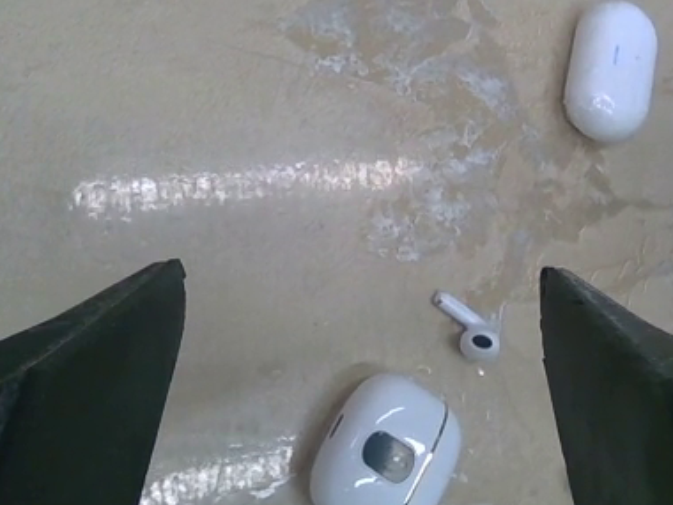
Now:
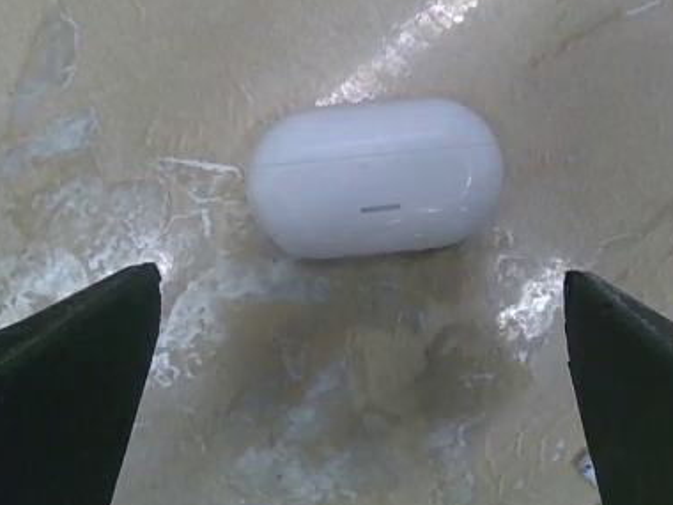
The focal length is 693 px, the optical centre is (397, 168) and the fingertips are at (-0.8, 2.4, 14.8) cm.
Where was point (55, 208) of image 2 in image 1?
out of view
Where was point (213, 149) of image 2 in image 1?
[492, 1]
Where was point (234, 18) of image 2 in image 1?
out of view
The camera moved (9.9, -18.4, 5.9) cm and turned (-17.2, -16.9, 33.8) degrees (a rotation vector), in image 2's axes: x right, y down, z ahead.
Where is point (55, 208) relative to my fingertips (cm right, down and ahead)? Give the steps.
Same point in image 1: out of view, so can't triangulate
Estimated depth ≈ 19.0 cm
Right of the camera = (x - centre x) × depth / focal length = (55 - 397) × 19.0 / 693 = -9.4 cm
Down from the camera = (y - centre y) × depth / focal length = (208 - 168) × 19.0 / 693 = 1.1 cm
Offset = (right, down, depth) - fingertips = (-9.4, 1.1, 19.0) - (-0.8, 2.4, 14.8) = (-8.6, -1.3, 4.2) cm
Would closing now pinch that exact spot? no
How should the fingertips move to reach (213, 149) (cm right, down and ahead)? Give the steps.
Same point in image 1: (492, 1)
Lens distortion: small
With the camera's turn undone = (492, 1) rotated by (17.2, 16.9, -33.8) degrees = (527, -353)
Parallax in y = -353 - 149 = -502 px
Pixels from centre = -353 - 168 = -521 px
Depth = (focal length × move down - pixels from centre × move ahead) / parallax = (693 × (-18.4) - (-521) × 5.9) / (-502) = (-12751.2 - (-3073.9)) / (-502) = -9677.3 / (-502) = 19.3 cm
Right of the camera = (x - centre x) × depth / focal length = (213 - 397) × 19.3 / 693 = -5.1 cm
Down from the camera = (y - centre y) × depth / focal length = (149 - 168) × 19.3 / 693 = -0.5 cm
Offset = (right, down, depth) - fingertips = (-5.1, -0.5, 19.3) - (-0.8, 2.4, 14.8) = (-4.3, -2.9, 4.5) cm
Would closing now pinch that exact spot? no
